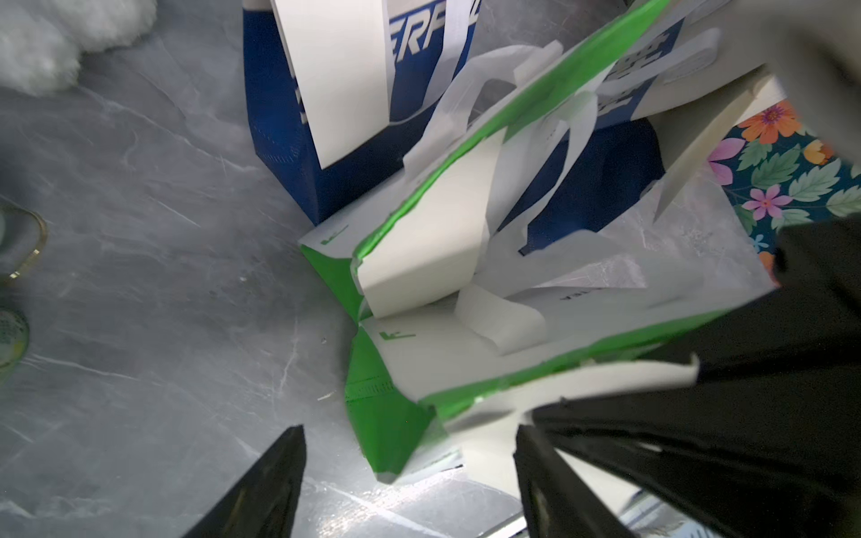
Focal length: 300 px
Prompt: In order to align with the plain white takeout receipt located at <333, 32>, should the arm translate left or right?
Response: left

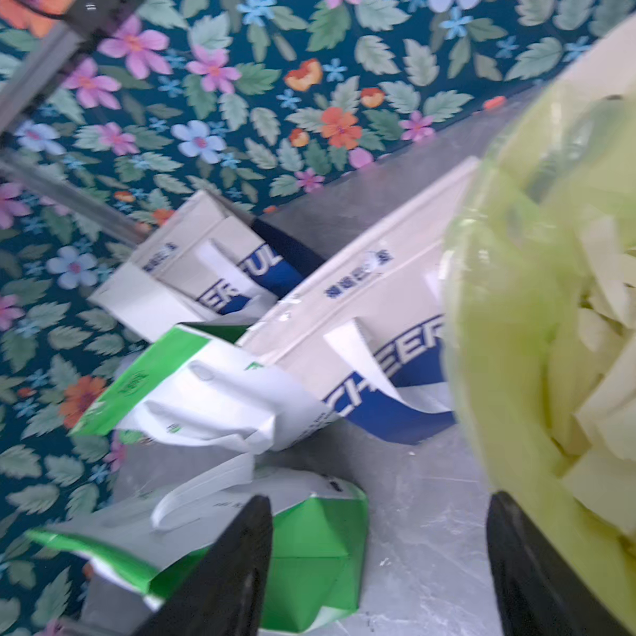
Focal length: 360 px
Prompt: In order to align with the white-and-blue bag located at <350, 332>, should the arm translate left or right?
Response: left

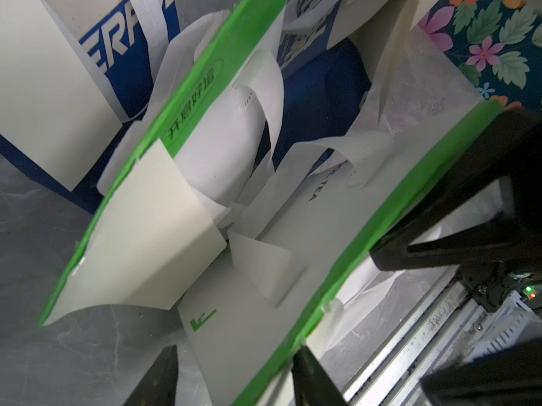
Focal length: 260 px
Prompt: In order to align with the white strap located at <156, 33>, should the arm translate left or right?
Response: left

